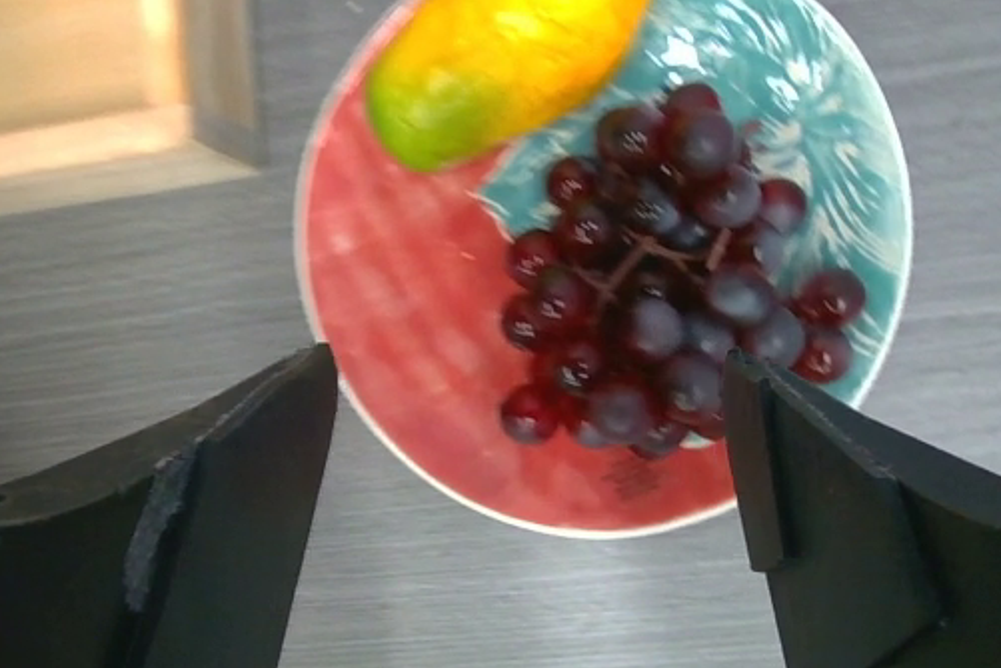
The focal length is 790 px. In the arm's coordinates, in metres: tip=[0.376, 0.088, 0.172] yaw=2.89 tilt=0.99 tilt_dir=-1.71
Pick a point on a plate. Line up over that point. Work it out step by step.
Plate: pixel (406, 285)
Where the gripper would land: (582, 373)
Offset right in the picture ≈ -0.072 m
Offset up in the picture ≈ 0.032 m
Picture right, in the arm's axes = (cos(yaw), sin(yaw)) = (cos(2.89), sin(2.89)) = (-0.969, 0.249)
Picture up, in the arm's axes = (-sin(yaw), cos(yaw)) = (-0.249, -0.969)
Move = offset right × picture right + offset up × picture up = -0.072 × (-0.969, 0.249) + 0.032 × (-0.249, -0.969) = (0.062, -0.049) m
New position = tip + move = (0.376, 0.088) + (0.062, -0.049) = (0.438, 0.039) m
Distance to move = √(0.062² + (-0.049)²) = 0.079 m
Lined up before moving (within 0.02 m)? 0.079 ≥ 0.02, so no
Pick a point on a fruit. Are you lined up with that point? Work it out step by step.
Fruit: pixel (530, 23)
Where the gripper would land: (582, 373)
Offset right in the picture ≈ -0.014 m
Offset up in the picture ≈ 0.104 m
Picture right, in the arm's axes = (cos(yaw), sin(yaw)) = (cos(2.89), sin(2.89)) = (-0.969, 0.249)
Picture up, in the arm's axes = (-sin(yaw), cos(yaw)) = (-0.249, -0.969)
Move = offset right × picture right + offset up × picture up = -0.014 × (-0.969, 0.249) + 0.104 × (-0.249, -0.969) = (-0.012, -0.104) m
New position = tip + move = (0.376, 0.088) + (-0.012, -0.104) = (0.364, -0.016) m
Distance to move = √((-0.012)² + (-0.104)²) = 0.105 m
Lined up (within 0.02 m)? 0.105 ≥ 0.02, so no
